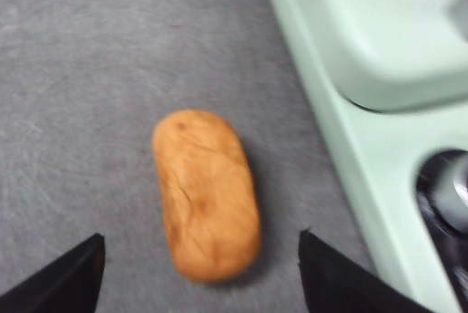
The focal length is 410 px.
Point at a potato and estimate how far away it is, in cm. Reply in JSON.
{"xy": [208, 203], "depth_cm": 20.0}
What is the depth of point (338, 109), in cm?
21.4
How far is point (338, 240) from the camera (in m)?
0.244
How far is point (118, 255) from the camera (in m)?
0.233
